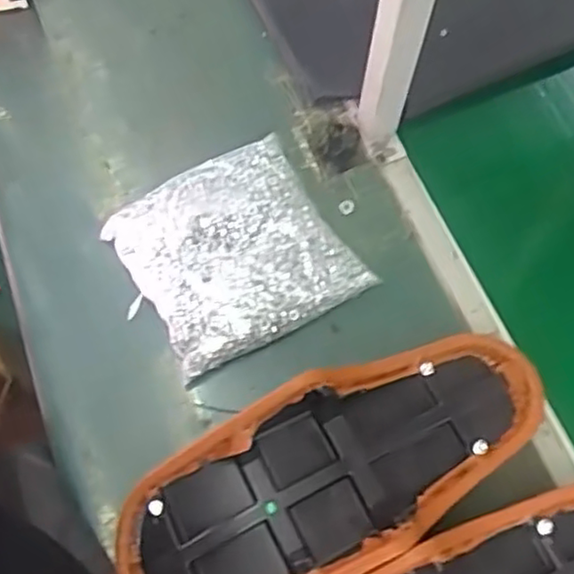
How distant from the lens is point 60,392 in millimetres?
777

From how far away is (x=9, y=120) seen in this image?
3.051ft

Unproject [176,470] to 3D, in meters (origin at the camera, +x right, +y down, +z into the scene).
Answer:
(-0.114, 0.188, 0.681)

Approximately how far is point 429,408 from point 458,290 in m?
0.180

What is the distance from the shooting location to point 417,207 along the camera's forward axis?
85.7 centimetres

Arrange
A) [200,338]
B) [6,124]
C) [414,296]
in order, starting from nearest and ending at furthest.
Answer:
[200,338] < [414,296] < [6,124]

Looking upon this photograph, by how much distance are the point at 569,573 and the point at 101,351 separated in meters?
0.548

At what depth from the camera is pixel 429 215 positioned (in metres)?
0.853

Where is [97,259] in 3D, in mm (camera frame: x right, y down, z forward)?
(-252, -37, 860)

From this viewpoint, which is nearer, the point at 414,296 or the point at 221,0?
the point at 414,296

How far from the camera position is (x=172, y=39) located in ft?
3.231

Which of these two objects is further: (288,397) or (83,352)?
(83,352)

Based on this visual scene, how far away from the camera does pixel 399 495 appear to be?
684 mm

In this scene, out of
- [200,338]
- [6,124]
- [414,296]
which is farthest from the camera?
[6,124]

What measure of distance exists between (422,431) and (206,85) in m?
0.591

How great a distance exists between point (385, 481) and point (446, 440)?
0.257 ft

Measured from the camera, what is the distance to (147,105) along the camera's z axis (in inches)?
38.16

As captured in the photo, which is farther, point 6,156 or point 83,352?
point 6,156

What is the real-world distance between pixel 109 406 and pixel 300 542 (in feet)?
0.875

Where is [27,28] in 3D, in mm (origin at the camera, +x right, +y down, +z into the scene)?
(-414, -414, 1007)

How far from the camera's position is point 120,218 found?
0.824 meters

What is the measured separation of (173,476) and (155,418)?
0.305 feet

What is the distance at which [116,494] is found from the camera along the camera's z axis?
728mm
